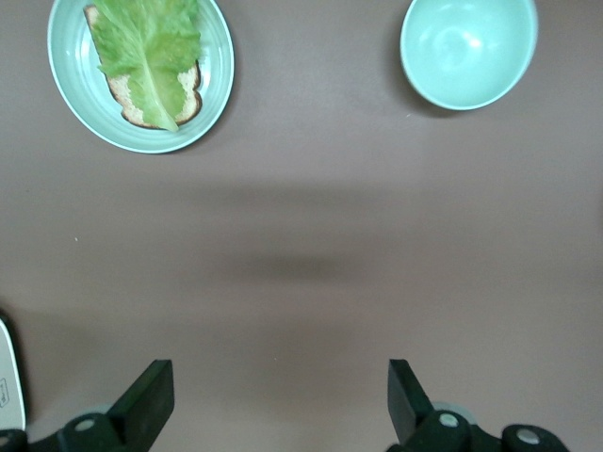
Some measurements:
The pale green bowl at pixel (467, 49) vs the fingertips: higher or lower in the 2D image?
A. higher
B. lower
A
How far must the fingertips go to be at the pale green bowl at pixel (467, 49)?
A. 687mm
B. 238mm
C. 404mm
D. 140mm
C
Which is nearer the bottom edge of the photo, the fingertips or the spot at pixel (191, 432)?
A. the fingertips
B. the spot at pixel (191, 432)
B
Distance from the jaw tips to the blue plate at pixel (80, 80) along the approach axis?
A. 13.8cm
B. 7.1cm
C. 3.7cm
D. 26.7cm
D
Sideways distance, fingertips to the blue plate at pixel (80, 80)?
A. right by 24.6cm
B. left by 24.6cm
B
